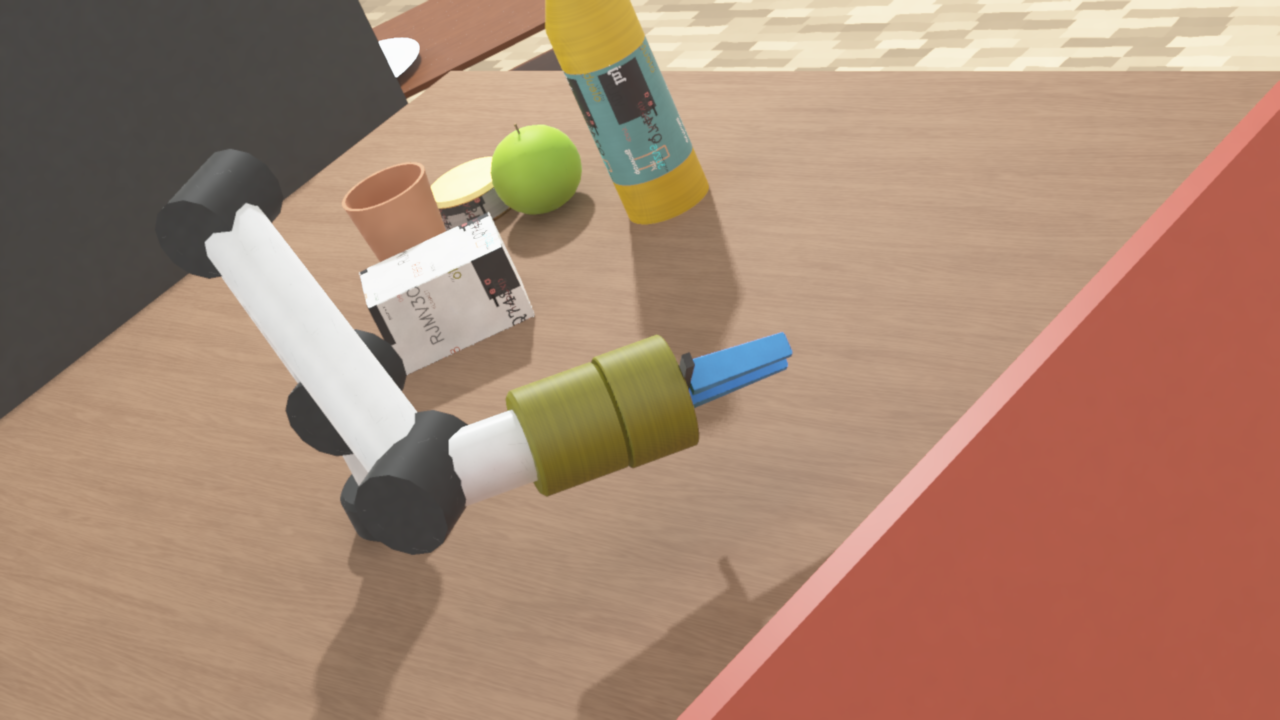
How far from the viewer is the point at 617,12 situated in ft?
6.610

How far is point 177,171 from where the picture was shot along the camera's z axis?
254.5 cm

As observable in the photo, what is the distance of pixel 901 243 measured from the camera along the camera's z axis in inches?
74.38

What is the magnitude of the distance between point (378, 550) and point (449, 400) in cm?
19.9

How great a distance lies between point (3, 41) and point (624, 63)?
0.719 meters

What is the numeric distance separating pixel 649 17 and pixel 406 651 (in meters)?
3.664

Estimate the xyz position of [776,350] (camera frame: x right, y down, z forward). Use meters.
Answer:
(0.090, -0.006, 1.602)

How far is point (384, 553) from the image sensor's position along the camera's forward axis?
5.885 feet

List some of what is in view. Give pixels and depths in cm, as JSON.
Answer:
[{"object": "can", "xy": [468, 194], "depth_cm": 222.0}, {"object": "cup", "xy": [394, 209], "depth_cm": 208.9}]

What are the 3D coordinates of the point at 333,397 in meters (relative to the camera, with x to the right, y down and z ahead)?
(-0.202, 0.025, 1.602)

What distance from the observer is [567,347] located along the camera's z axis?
6.436 feet

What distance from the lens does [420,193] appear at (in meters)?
2.100

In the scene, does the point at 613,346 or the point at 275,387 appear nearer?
the point at 613,346

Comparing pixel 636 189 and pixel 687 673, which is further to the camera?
pixel 636 189

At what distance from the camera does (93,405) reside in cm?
223.7

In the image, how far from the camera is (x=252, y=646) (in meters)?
1.754

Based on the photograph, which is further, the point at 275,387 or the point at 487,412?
the point at 275,387

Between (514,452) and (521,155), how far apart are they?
64.4 centimetres
